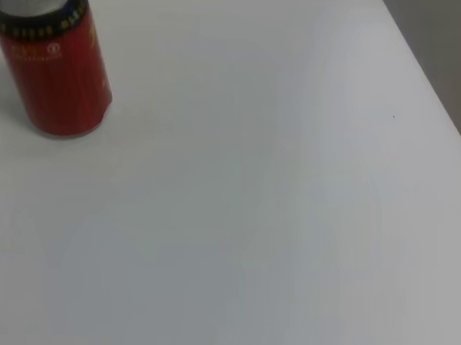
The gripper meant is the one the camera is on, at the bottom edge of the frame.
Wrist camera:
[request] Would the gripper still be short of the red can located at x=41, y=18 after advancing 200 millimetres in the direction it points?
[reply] Yes.
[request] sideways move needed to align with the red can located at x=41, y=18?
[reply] Left: 0.108 metres.
